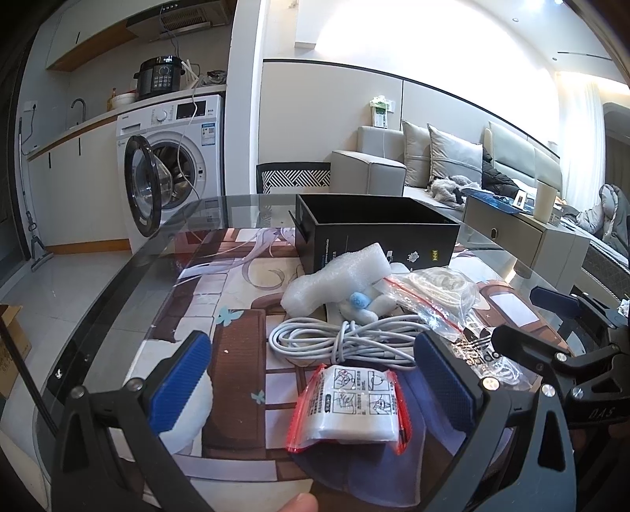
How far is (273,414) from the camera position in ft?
0.421

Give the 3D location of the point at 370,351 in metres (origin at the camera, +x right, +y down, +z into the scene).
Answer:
(0.041, 0.065, 0.166)

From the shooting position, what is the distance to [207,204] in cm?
55.0

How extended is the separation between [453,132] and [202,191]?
1941mm

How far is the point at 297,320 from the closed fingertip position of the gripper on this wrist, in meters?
0.067

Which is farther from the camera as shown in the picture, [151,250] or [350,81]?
[350,81]

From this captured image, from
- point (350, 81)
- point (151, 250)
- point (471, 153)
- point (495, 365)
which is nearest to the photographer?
point (495, 365)

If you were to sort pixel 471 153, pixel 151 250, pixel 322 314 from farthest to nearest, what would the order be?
1. pixel 471 153
2. pixel 151 250
3. pixel 322 314

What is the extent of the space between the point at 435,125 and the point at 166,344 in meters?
2.122

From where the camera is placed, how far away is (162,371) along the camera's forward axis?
0.068 m

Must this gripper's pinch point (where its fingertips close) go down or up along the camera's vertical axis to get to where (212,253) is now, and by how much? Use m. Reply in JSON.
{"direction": "up", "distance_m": 0.046}

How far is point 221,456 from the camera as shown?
9.7 cm

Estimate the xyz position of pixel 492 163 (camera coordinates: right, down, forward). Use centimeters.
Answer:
(156.3, -85.9, 155.4)

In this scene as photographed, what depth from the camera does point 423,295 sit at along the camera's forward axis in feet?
0.562

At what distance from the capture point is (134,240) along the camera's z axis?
1.129m

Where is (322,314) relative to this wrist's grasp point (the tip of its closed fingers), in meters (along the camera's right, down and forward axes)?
(0.008, 0.012, 0.082)

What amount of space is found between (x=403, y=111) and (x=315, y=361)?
191.2cm

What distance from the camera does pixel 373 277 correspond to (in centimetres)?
18.5

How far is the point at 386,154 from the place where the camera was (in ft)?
4.953

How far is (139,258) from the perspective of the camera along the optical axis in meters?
0.298

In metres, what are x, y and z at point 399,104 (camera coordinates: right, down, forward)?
(0.646, -1.190, 1.458)

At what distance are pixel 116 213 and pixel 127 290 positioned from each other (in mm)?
1387

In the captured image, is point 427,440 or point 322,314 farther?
point 322,314

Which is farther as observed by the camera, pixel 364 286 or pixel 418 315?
pixel 364 286

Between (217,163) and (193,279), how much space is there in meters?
0.978

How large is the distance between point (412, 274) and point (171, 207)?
123.0cm

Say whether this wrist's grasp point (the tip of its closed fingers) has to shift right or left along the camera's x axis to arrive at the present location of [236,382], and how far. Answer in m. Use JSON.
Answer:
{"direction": "left", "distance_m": 0.054}
